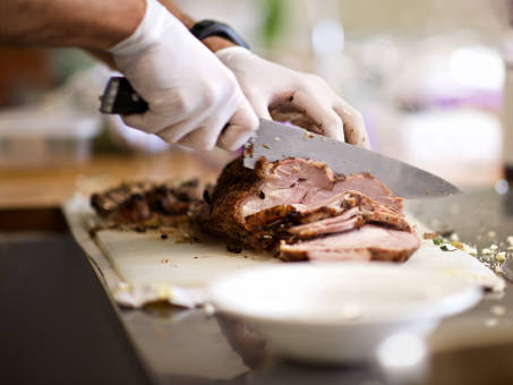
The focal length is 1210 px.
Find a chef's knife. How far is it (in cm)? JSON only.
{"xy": [305, 145], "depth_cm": 122.0}
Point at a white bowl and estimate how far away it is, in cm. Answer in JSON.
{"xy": [338, 306], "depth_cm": 90.6}
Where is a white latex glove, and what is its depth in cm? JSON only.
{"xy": [182, 85], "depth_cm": 114.4}
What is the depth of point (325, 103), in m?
1.263
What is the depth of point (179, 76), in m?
1.142
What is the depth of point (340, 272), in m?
0.929
